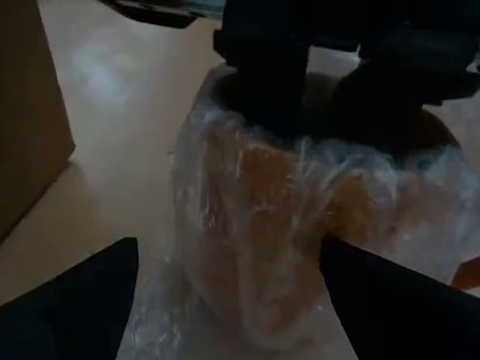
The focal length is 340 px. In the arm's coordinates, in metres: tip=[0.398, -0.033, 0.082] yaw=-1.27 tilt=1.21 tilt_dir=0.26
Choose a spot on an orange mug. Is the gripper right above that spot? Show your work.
Orange mug: pixel (321, 229)
Going straight down, the gripper lands at: (204, 359)
Error right in the picture ≈ 0.031 m
Error up in the picture ≈ 0.009 m
Picture right, in the arm's axes = (cos(yaw), sin(yaw)) = (cos(-1.27), sin(-1.27)) = (0.296, -0.955)
Picture up, in the arm's axes = (-sin(yaw), cos(yaw)) = (0.955, 0.296)
Move = error right · picture right + error up · picture up = 0.031 · (0.296, -0.955) + 0.009 · (0.955, 0.296) = (0.018, -0.027) m
New position = tip + move = (0.398, -0.033) + (0.018, -0.027) = (0.416, -0.060) m
Distance to move = √(0.018² + (-0.027)²) = 0.032 m
Lined up (within 0.02 m)? 0.032 ≥ 0.02, so no
